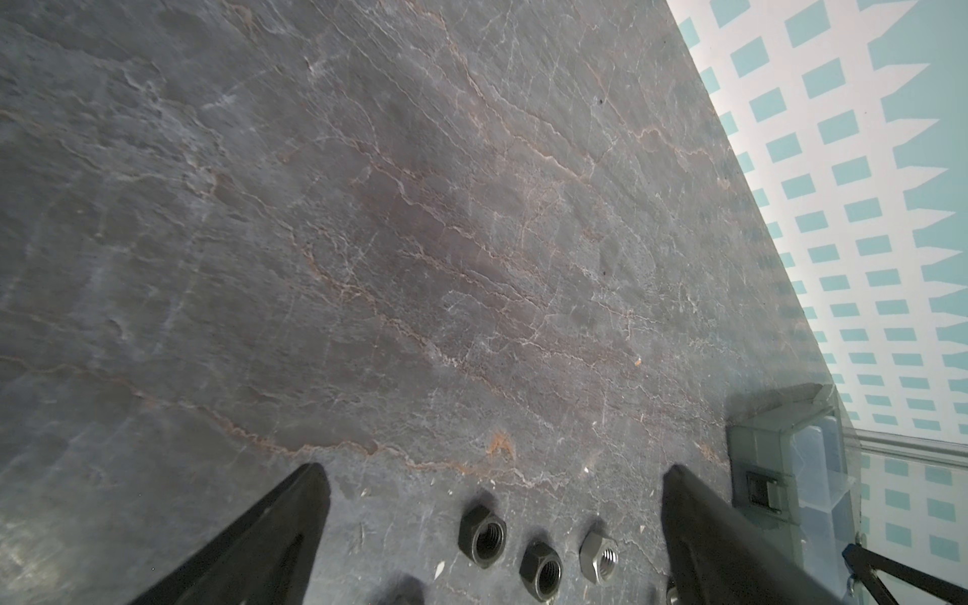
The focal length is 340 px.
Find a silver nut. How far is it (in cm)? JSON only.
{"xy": [600, 549], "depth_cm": 20.7}
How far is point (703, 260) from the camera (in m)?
0.35
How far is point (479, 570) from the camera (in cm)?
17.1
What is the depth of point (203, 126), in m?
0.12
